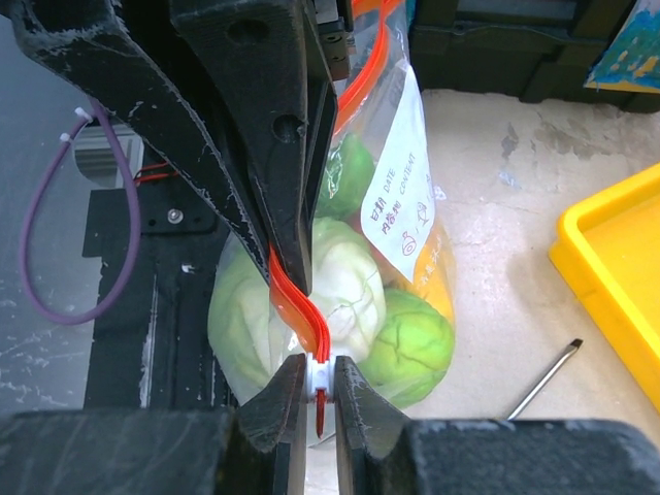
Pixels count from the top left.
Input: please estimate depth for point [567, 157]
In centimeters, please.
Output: Approximately 43.0 centimetres.
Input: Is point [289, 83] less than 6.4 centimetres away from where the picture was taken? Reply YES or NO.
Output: NO.
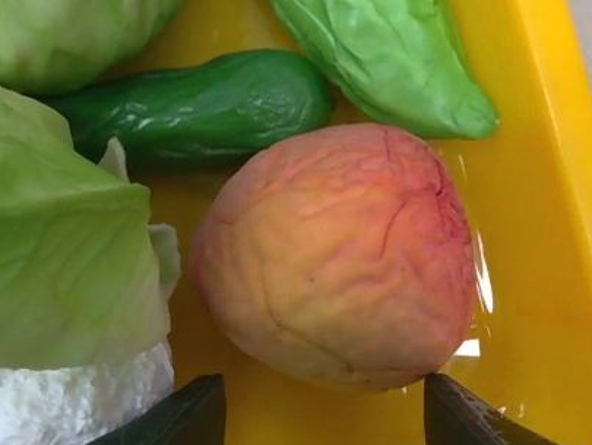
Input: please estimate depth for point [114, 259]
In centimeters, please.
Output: Approximately 11.1 centimetres.
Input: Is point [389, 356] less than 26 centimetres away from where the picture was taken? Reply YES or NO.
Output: YES.
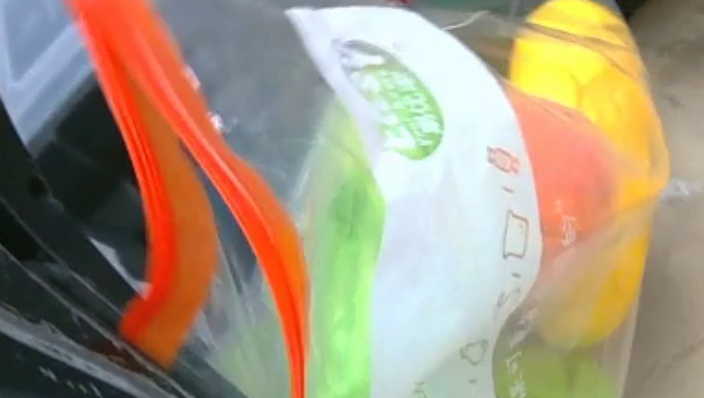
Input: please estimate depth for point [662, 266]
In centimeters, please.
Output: Approximately 38.3 centimetres.
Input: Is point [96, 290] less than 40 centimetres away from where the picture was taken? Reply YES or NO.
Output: YES.
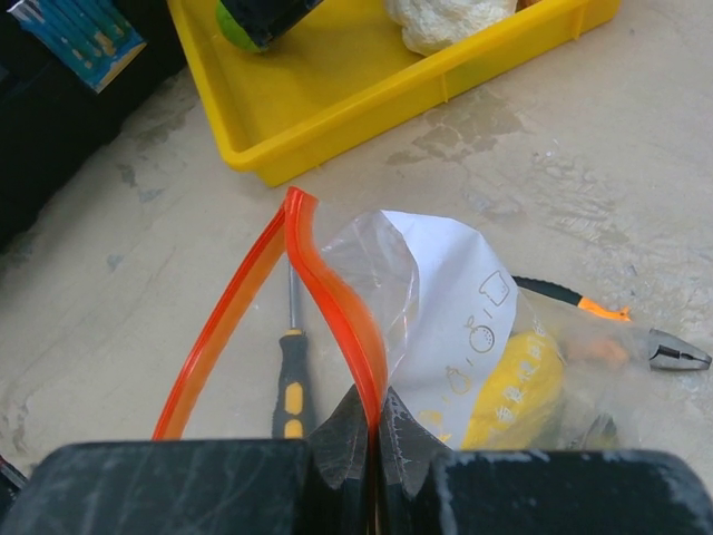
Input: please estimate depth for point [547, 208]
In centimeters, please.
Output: Approximately 36.5 centimetres.
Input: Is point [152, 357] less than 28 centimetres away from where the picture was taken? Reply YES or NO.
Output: NO.
